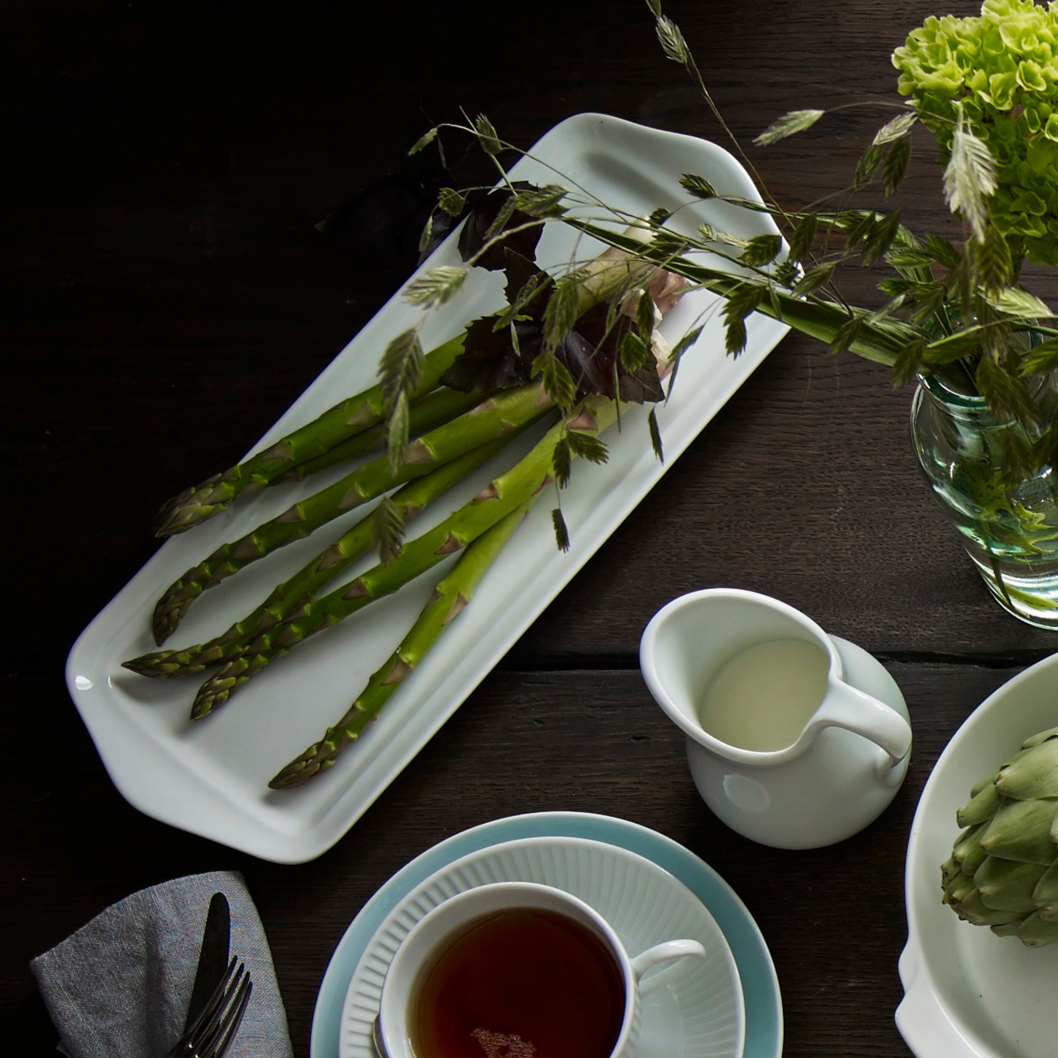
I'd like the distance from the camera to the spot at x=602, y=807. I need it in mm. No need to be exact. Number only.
695
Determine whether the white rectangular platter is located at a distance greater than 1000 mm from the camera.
No.
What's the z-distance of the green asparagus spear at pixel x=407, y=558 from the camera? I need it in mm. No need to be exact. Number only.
708
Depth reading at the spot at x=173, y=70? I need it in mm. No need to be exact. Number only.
819
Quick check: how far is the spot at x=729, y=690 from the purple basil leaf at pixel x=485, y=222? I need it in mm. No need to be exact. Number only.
198
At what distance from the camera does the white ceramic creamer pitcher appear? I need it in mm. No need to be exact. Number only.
649
